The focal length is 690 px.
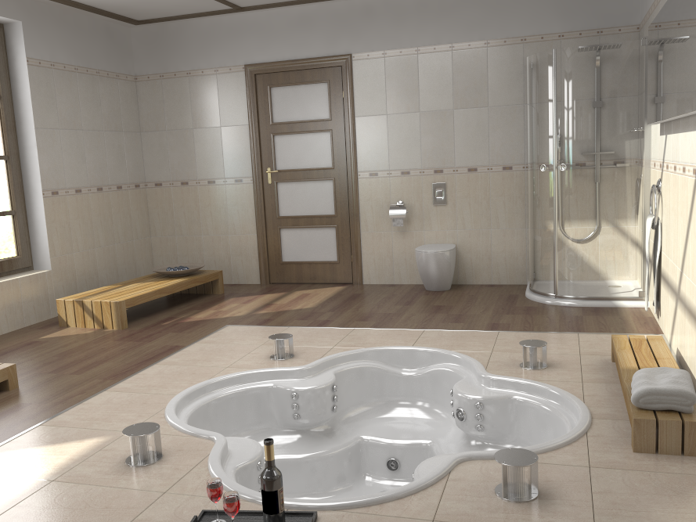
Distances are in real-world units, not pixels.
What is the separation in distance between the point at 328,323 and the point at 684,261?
8.06 ft

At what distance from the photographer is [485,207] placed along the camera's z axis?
6198mm

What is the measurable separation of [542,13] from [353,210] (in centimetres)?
235

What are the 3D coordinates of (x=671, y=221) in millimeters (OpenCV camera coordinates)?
(1872, -226, 4030)

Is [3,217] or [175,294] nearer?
[3,217]

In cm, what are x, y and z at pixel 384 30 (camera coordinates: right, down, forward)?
(33, -205, 622)

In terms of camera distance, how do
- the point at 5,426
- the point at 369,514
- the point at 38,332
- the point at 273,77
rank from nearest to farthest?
the point at 369,514, the point at 5,426, the point at 38,332, the point at 273,77

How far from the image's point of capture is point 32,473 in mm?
2784

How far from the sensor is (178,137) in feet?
22.9

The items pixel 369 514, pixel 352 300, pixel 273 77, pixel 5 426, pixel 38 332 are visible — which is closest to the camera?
pixel 369 514

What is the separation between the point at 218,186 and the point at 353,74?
1749 mm

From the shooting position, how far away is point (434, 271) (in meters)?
5.96

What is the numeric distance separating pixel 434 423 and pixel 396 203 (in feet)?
9.09

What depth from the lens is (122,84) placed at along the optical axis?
6809 millimetres

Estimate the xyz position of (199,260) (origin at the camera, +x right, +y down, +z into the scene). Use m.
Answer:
(-1.53, -0.01, 7.12)

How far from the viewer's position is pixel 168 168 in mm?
7063

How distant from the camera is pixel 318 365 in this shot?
4.04m

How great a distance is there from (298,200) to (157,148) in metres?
1.59

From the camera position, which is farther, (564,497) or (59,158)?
(59,158)

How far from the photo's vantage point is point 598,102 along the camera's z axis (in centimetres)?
499

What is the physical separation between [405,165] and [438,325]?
6.56 feet

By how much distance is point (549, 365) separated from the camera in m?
3.84

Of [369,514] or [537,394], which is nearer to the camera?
[369,514]
